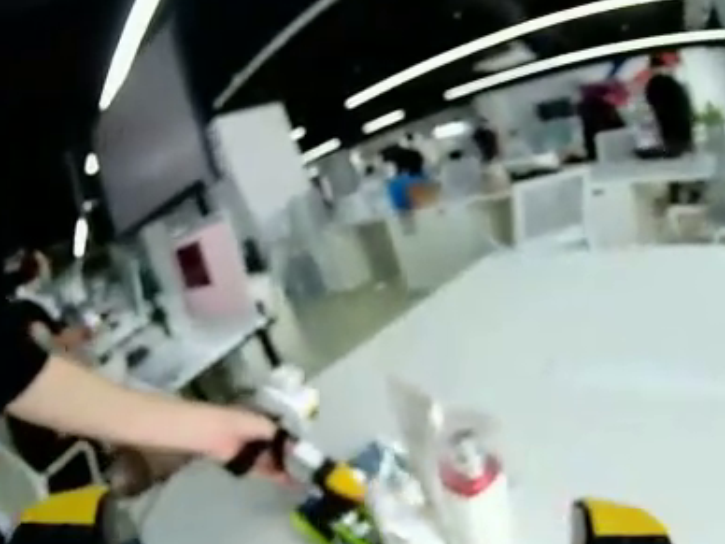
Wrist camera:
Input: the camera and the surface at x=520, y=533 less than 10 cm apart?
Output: no
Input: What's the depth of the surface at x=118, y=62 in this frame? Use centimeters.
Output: approximately 197.4 cm
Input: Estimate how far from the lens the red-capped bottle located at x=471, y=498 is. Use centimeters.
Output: approximately 23.3 cm
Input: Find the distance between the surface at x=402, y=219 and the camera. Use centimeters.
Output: approximately 301.8 cm
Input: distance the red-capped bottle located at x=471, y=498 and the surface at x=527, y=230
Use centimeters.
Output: approximately 171.6 cm
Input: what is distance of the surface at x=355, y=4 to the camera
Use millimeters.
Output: approximately 3101 mm
